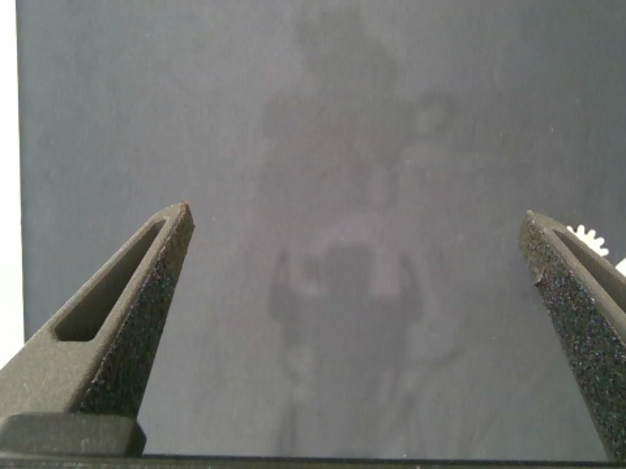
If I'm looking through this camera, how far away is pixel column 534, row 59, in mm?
Around 376 millimetres.
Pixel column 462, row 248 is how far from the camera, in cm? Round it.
38 centimetres.
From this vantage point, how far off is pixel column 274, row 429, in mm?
386 millimetres.
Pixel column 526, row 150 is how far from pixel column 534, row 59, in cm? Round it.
Just about 8 centimetres.
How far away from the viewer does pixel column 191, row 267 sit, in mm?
Estimated at 393 millimetres.
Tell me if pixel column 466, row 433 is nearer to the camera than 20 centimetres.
no
